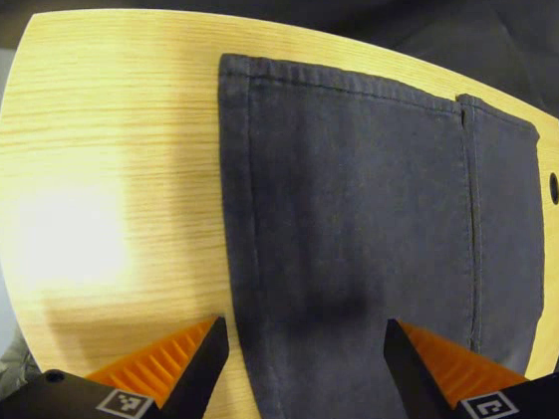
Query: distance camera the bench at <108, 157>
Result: 146 millimeters
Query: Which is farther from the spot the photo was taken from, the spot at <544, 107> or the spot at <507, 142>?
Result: the spot at <544, 107>
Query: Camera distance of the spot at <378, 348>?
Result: 201 millimeters
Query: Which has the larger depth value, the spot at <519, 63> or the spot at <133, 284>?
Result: the spot at <519, 63>
